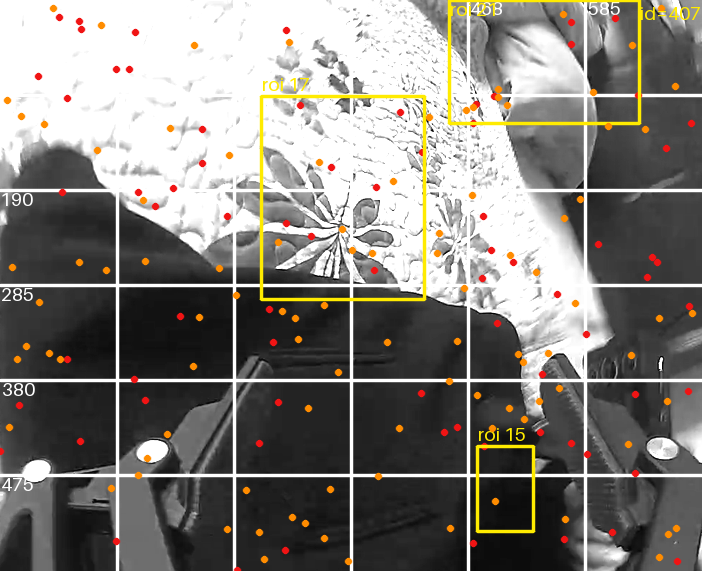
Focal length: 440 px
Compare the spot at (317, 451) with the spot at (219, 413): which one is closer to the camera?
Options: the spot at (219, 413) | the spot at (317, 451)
the spot at (219, 413)
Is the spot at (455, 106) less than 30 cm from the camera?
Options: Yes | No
No
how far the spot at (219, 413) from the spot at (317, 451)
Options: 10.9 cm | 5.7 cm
10.9 cm
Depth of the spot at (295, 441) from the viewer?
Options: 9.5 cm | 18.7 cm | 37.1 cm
18.7 cm
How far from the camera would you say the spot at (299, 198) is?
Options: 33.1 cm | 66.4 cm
33.1 cm
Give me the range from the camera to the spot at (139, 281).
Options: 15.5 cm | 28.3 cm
15.5 cm
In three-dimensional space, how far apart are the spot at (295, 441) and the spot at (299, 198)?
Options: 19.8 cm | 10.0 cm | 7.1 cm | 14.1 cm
19.8 cm
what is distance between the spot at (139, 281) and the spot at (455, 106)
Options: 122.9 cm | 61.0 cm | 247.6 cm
61.0 cm
